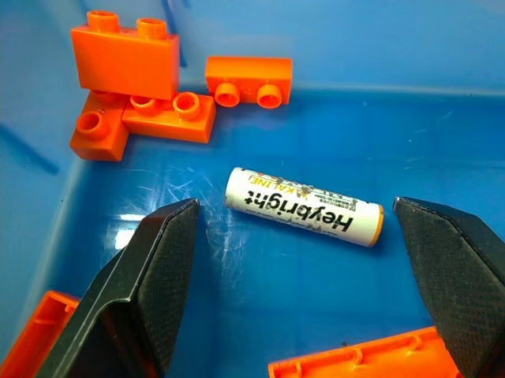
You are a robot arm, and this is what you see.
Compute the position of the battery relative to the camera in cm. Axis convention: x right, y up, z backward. (0.9, -0.3, -9.6)
